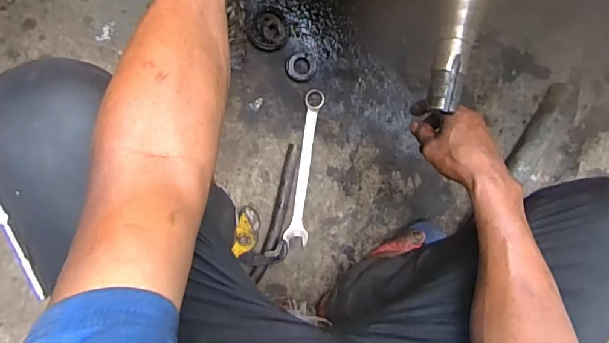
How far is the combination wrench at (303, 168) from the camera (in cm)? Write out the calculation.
Edge pixels: (313, 89), (289, 243)
Physical size parallel to the image plane ≈ 27.7 cm
Size in pixels = √((313 − 289)² + (243 − 89)²) = 156 px
Focal length ≈ 450 px
Depth = focal length × physical size ÷ size in pixels = 450 × 27.7 ÷ 156 = 79.9 cm
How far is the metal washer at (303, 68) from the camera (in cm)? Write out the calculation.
Edge pixels: (285, 67), (316, 67)
Physical size parallel to the image plane ≈ 5.5 cm
Size in pixels = 316 − 285 = 31 px
Depth = focal length × physical size ÷ size in pixels = 450 × 5.5 ÷ 31 = 79.8 cm
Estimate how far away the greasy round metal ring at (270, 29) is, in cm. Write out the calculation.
Edge pixels: (269, 7), (269, 51)
Physical size parallel to the image plane ≈ 7.6 cm
Size in pixels = 51 − 7 = 44 px
Depth = focal length × physical size ÷ size in pixels = 450 × 7.6 ÷ 44 = 77.7 cm
